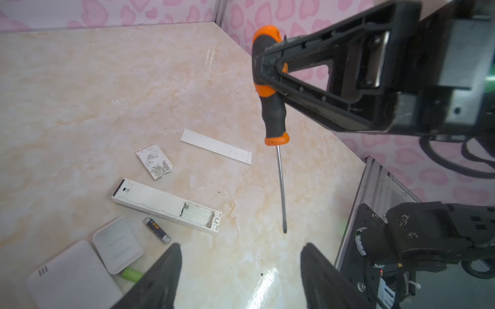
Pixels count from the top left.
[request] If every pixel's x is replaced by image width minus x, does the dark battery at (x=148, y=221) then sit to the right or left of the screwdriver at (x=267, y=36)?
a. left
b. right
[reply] b.
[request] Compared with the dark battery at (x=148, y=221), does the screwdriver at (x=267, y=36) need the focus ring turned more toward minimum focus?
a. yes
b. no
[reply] a.
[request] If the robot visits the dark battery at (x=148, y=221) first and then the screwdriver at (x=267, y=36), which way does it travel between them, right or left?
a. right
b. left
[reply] a.
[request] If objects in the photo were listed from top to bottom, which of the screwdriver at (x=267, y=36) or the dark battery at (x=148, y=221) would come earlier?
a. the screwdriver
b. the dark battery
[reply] a.
